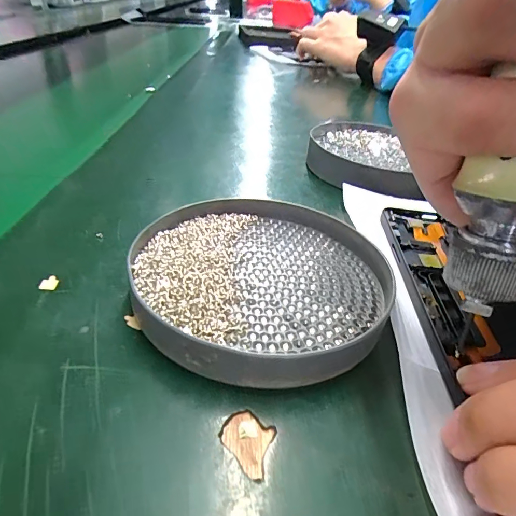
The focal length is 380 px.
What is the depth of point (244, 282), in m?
0.166
